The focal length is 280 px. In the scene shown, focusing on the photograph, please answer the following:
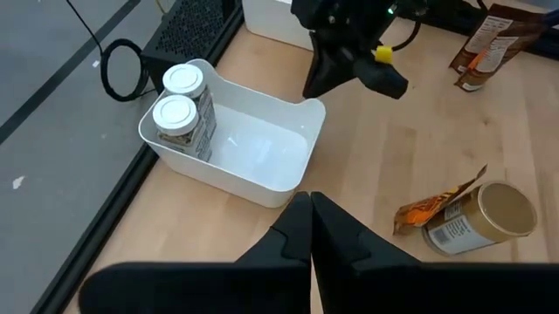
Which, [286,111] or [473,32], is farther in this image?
[473,32]

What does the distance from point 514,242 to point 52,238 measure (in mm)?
1424

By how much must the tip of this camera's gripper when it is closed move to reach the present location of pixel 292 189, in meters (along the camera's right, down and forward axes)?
(0.002, 0.015, 0.211)

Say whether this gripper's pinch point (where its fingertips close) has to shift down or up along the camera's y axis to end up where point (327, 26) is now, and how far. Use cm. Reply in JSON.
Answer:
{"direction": "up", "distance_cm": 15.8}

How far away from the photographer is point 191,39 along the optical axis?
882 millimetres

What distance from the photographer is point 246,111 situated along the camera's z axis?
428 millimetres

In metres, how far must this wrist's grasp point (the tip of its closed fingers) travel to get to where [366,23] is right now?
0.254

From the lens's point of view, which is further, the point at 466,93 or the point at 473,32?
the point at 466,93

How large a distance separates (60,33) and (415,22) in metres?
1.909

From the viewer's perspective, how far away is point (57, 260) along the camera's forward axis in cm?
106.4

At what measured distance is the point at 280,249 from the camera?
6.4cm

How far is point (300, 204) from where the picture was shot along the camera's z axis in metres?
0.092

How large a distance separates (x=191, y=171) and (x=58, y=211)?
1.153 m

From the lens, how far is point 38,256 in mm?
1066

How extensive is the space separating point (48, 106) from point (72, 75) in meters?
0.216

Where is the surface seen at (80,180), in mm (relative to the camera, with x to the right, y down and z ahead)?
(-870, 92, 1213)

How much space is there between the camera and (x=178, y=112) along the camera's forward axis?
29.2 cm

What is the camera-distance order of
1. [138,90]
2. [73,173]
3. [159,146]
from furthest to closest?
[138,90]
[73,173]
[159,146]

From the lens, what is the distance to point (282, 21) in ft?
1.576

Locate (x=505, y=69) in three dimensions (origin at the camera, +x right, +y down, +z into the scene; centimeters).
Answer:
(43.0, -17.4, 53.9)

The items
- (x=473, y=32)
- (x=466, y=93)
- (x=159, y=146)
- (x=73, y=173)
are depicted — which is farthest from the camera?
(x=73, y=173)

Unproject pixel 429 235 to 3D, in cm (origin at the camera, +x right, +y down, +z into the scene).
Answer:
(18.9, 9.8, 36.1)

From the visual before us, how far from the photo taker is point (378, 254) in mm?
61

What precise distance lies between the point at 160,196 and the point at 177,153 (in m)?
0.082

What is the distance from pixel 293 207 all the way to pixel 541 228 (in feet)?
1.546

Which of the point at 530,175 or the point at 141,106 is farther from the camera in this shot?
the point at 141,106

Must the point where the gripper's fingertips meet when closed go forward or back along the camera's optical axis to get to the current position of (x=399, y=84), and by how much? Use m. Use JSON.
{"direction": "forward", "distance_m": 0.170}
